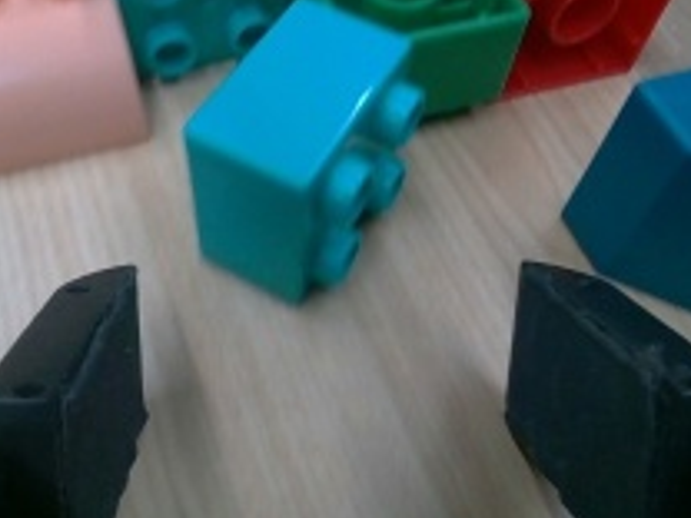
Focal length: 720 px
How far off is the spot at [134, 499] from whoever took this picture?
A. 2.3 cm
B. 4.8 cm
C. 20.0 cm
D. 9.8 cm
D. 9.8 cm
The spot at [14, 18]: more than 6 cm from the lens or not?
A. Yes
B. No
A. Yes
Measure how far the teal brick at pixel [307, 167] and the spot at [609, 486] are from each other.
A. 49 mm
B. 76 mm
A. 49 mm
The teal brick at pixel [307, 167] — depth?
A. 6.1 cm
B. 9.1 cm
B. 9.1 cm
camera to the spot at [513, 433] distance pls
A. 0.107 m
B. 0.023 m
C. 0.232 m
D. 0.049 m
A. 0.107 m
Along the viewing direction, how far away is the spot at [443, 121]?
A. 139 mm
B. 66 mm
A. 139 mm
